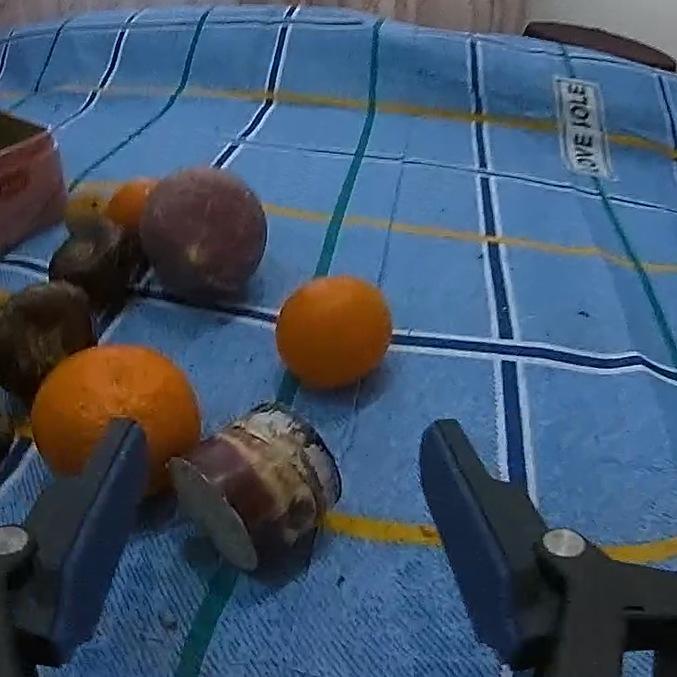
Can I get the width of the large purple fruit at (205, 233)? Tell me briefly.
My estimate is 47 millimeters.
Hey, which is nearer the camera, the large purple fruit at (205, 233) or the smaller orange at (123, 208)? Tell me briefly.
Looks like the large purple fruit.
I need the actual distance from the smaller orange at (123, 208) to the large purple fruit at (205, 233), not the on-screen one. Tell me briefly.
Somewhere around 58 millimeters.
